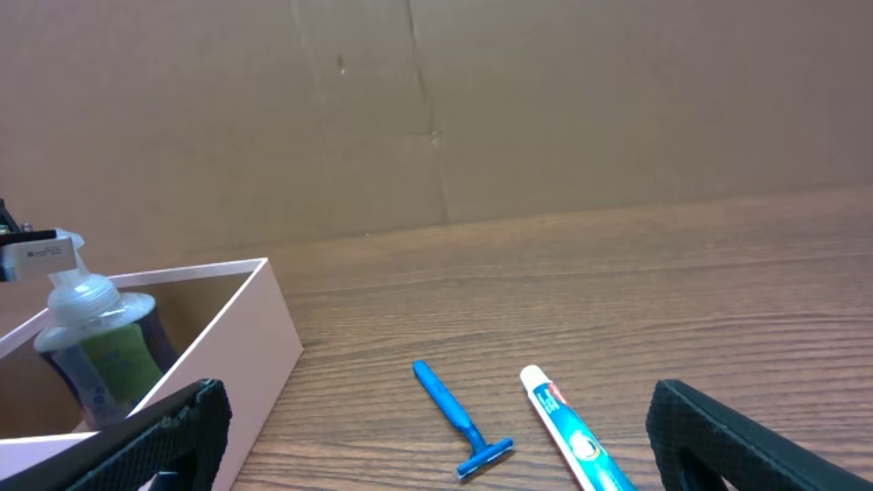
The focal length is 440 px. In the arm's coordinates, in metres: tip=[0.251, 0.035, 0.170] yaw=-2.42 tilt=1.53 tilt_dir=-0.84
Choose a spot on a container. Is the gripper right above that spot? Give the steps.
Container: pixel (233, 356)
Going straight down, the gripper lands: below the image
Offset right in the image ≈ -0.166 m
Offset up in the image ≈ 0.177 m
Image right, in the arm's axes = (cos(yaw), sin(yaw)) = (cos(-2.42), sin(-2.42)) = (-0.751, -0.661)
Image up, in the arm's axes = (-sin(yaw), cos(yaw)) = (0.661, -0.751)
Move = offset right × image right + offset up × image up = -0.166 × (-0.751, -0.661) + 0.177 × (0.661, -0.751) = (0.242, -0.023) m
New position = tip + move = (0.251, 0.035) + (0.242, -0.023) = (0.493, 0.012) m
Length of the move = √(0.242² + (-0.023)²) = 0.243 m
Lined up (within 0.02 m)? 0.243 ≥ 0.02, so no
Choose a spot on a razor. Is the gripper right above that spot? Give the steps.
Razor: pixel (457, 415)
Going straight down, the gripper lands: below the image
Offset right in the image ≈ -0.012 m
Offset up in the image ≈ 0.151 m
Image right, in the arm's axes = (cos(yaw), sin(yaw)) = (cos(-2.42), sin(-2.42)) = (-0.751, -0.661)
Image up, in the arm's axes = (-sin(yaw), cos(yaw)) = (0.661, -0.751)
Move = offset right × image right + offset up × image up = -0.012 × (-0.751, -0.661) + 0.151 × (0.661, -0.751) = (0.109, -0.105) m
New position = tip + move = (0.251, 0.035) + (0.109, -0.105) = (0.360, -0.070) m
Length of the move = √(0.109² + (-0.105)²) = 0.151 m
Lined up (within 0.02 m)? 0.151 ≥ 0.02, so no
